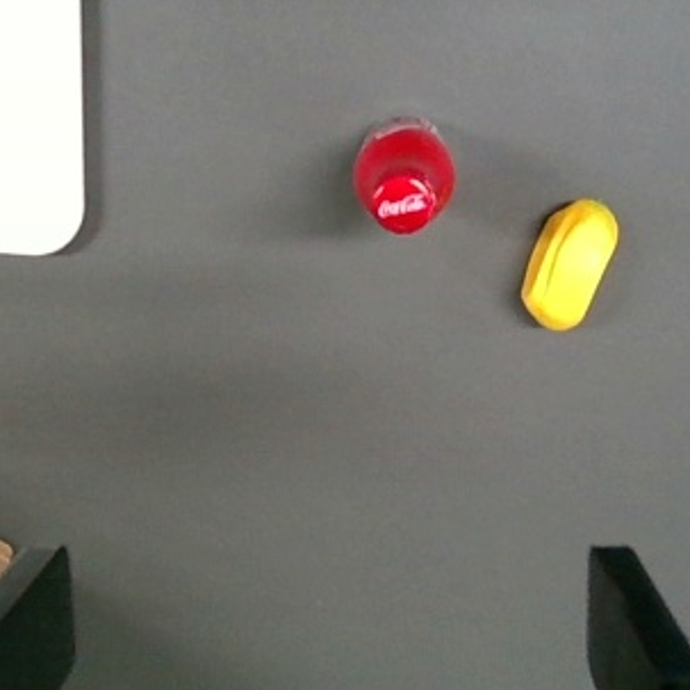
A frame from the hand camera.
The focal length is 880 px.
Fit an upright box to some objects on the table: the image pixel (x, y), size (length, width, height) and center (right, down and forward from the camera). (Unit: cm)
- red bottle: [404, 176]; [4.6, 4.1, 17.9]; [3.0, -9.8, 45.6] cm
- yellow object: [575, 247]; [7.8, 4.0, 4.4]; [13.6, -5.3, 53.7] cm

